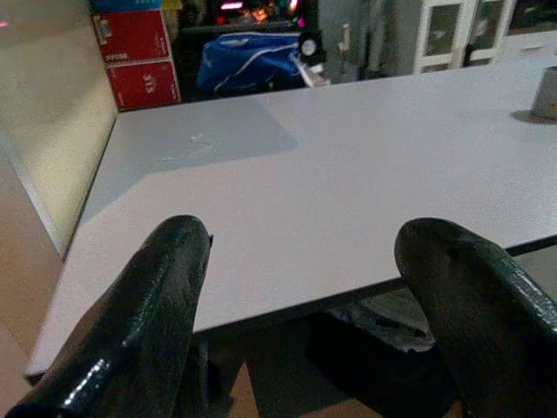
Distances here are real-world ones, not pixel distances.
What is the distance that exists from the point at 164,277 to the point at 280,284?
0.728 ft

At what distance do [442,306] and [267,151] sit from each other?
1.487 feet

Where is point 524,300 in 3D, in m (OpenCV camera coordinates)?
(0.044, 0.017, 0.063)

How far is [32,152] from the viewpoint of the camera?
345mm

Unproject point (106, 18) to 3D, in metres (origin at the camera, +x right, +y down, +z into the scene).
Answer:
(-0.342, -0.371, 0.699)

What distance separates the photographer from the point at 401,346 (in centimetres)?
72.6

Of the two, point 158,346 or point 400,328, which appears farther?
point 400,328

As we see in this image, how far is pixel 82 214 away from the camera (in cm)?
42.7

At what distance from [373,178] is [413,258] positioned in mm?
346

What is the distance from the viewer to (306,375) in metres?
0.86

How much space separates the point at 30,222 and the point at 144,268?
32.8 cm

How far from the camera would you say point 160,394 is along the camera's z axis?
6.4 centimetres

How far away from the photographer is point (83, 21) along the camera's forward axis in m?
0.65

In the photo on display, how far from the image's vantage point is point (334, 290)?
0.28 metres

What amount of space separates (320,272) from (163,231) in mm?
223

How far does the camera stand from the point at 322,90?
0.82m

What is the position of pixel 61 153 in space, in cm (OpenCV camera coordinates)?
(-25.8, -6.1, 41.8)

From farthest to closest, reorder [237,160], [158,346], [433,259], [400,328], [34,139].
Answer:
[400,328] → [237,160] → [34,139] → [433,259] → [158,346]

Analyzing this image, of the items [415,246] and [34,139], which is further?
[34,139]

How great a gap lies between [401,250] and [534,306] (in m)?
0.04

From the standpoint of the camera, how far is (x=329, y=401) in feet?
2.66

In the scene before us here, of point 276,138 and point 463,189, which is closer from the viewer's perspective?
point 463,189

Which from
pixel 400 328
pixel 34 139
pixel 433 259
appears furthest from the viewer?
pixel 400 328
